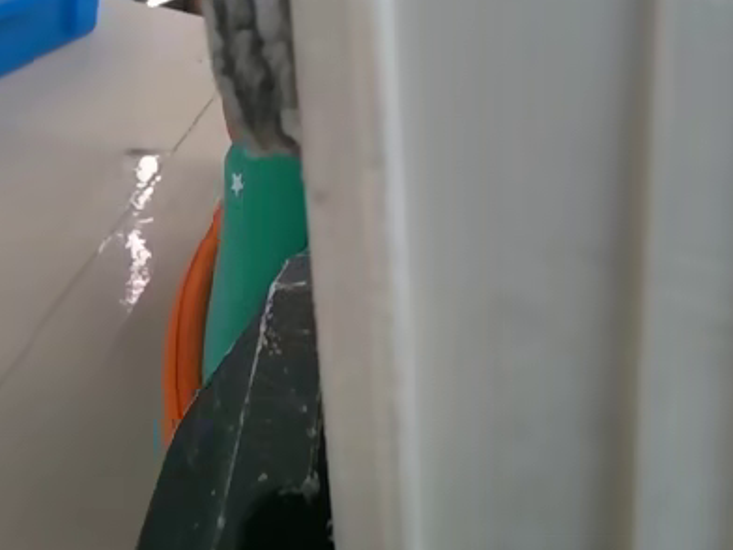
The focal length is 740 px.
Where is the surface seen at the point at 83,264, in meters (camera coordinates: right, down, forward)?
(-0.160, -0.006, 0.422)

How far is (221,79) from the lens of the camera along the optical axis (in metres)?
0.064

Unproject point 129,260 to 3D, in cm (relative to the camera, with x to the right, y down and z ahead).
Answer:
(-13.6, -0.9, 43.0)

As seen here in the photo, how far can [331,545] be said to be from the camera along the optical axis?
0.064m

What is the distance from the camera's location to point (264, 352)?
7.1 centimetres

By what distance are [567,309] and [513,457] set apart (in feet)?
0.042

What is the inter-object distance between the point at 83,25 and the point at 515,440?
68.8 cm

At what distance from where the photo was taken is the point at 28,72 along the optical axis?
1.954 feet

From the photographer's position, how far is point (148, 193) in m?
0.484

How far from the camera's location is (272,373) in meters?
0.069

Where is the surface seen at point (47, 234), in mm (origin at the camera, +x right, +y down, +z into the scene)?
(-187, -24, 438)

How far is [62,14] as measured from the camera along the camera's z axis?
0.610m

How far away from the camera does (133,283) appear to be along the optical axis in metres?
0.417

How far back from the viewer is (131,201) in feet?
1.564
